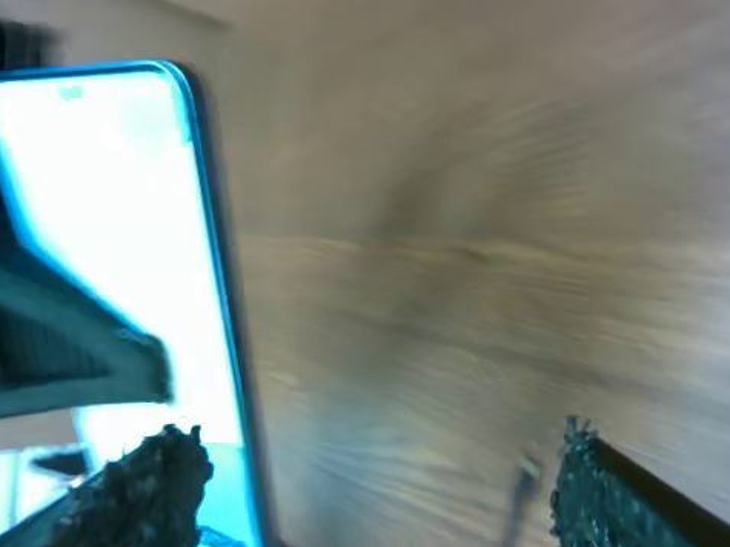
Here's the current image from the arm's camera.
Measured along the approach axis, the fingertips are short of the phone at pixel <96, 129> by 0.06 m.
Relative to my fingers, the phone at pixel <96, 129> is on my left.
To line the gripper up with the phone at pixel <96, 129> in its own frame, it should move 0.07 m left and 0.05 m up.
